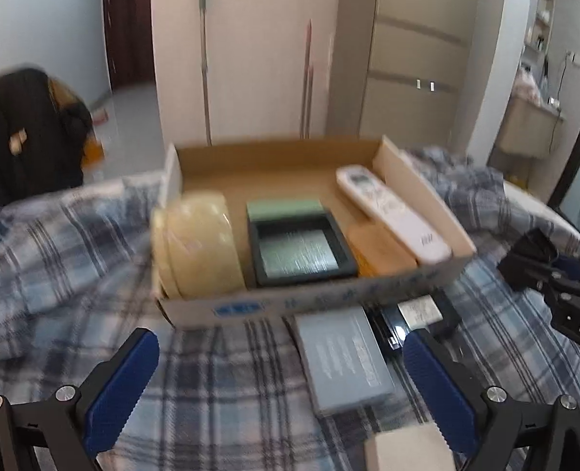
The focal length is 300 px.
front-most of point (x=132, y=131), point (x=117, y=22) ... point (x=132, y=131)
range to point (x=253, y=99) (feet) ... 4.9
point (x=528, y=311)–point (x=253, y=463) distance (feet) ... 0.9
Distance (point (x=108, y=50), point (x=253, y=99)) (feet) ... 10.5
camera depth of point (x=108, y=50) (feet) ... 9.5
